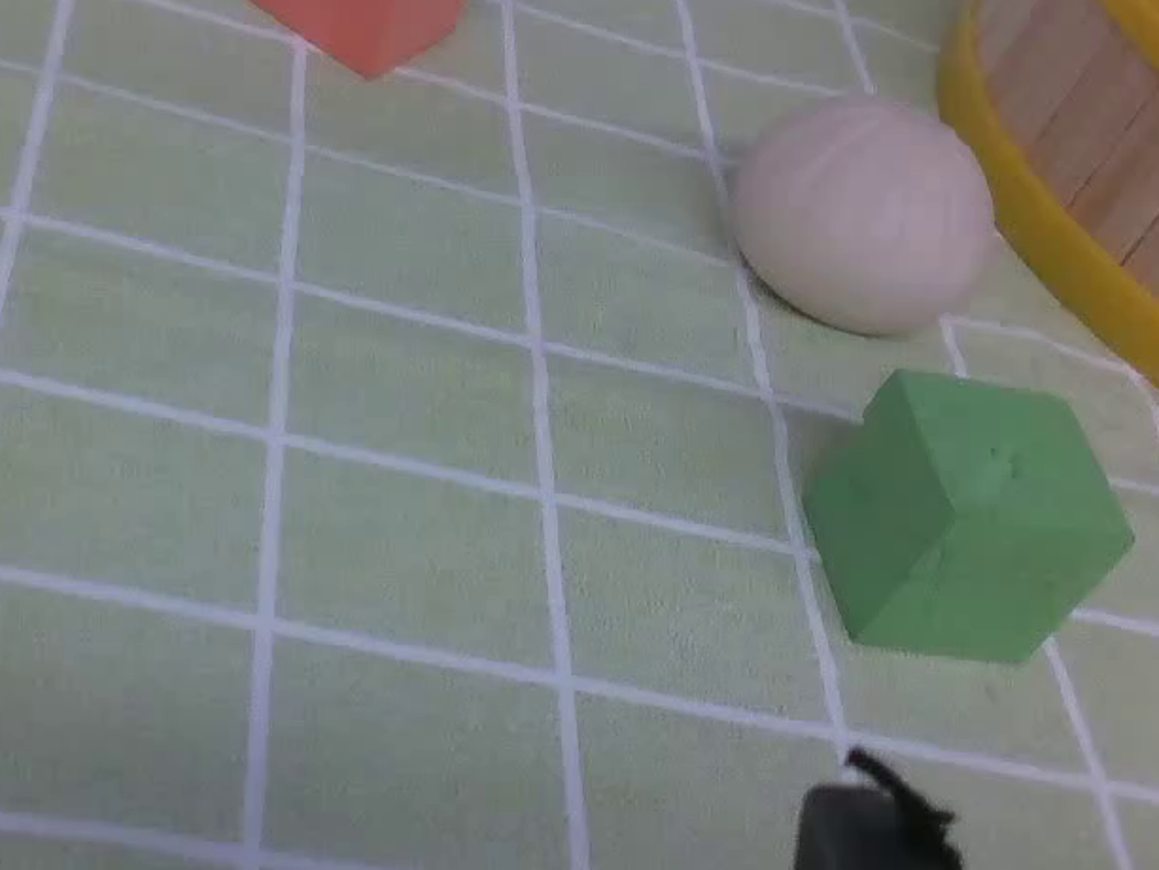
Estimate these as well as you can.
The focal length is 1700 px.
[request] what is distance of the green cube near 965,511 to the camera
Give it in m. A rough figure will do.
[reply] It's 0.28 m away.
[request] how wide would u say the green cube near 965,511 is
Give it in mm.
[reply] Probably around 57 mm.
